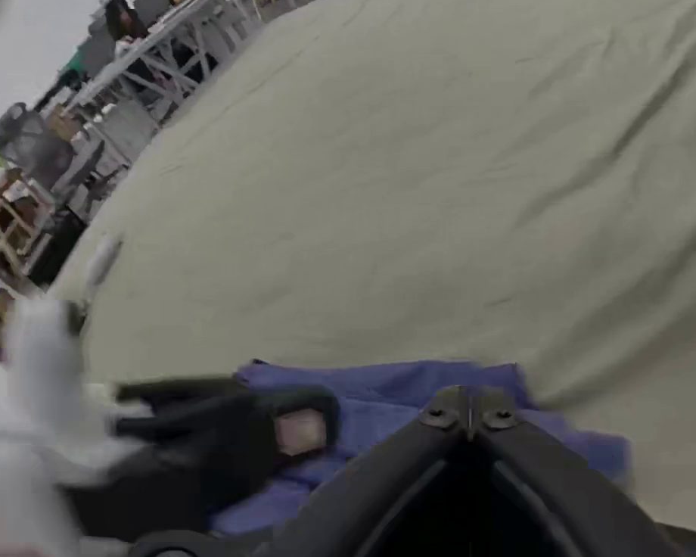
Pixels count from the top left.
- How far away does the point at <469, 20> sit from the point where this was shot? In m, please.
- 0.613 m
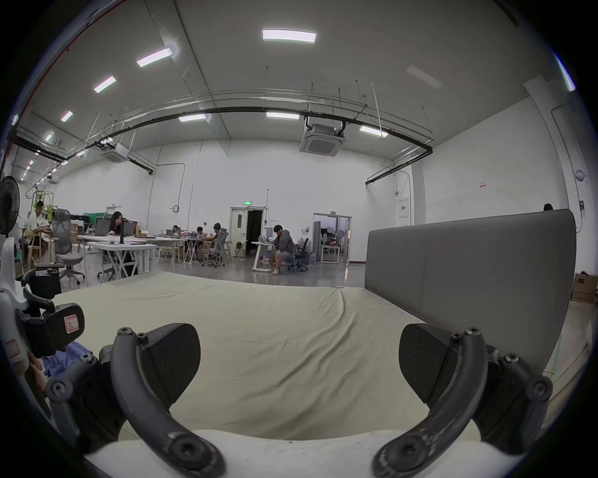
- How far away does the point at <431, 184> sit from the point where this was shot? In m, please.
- 6.069 m
